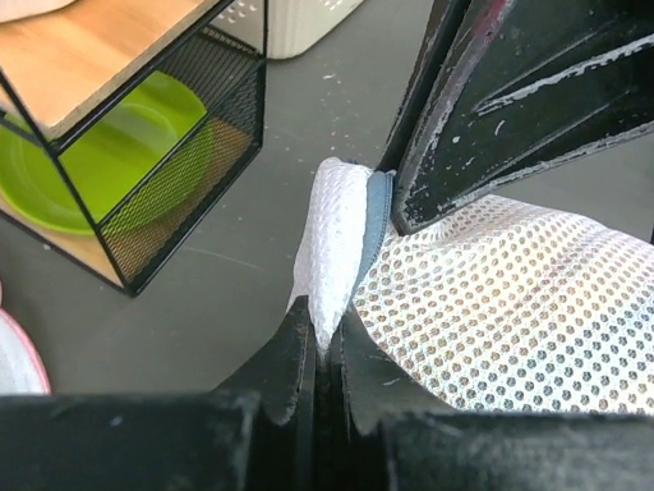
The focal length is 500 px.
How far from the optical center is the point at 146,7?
0.760 feet

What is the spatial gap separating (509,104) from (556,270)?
6.1 centimetres

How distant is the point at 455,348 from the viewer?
145 mm

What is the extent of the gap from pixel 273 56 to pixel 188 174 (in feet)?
0.580

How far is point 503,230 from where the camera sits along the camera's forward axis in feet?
0.543

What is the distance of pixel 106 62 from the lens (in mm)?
213

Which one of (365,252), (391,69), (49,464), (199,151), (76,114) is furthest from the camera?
(391,69)

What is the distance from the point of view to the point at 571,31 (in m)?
0.122

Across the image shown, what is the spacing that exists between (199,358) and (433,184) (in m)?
0.238

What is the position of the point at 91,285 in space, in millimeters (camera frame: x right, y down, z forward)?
(-161, 27, 338)

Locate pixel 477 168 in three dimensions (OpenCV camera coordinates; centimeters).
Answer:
(4.1, -2.1, 13.6)

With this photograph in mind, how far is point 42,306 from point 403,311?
278 millimetres

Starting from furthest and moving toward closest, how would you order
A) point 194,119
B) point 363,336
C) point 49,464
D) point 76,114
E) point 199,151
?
1. point 194,119
2. point 199,151
3. point 76,114
4. point 363,336
5. point 49,464

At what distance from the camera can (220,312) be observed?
34.2 centimetres

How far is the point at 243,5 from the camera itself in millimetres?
402

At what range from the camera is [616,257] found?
16.4cm

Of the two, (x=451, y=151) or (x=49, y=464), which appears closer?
(x=49, y=464)

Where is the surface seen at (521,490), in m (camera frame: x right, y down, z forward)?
(0.012, 0.015, 0.030)

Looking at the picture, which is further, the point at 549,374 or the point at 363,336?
the point at 549,374

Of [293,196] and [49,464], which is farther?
[293,196]

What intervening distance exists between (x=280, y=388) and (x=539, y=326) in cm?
9.8

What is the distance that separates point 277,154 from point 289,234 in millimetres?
75

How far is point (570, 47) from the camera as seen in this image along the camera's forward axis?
0.405 feet
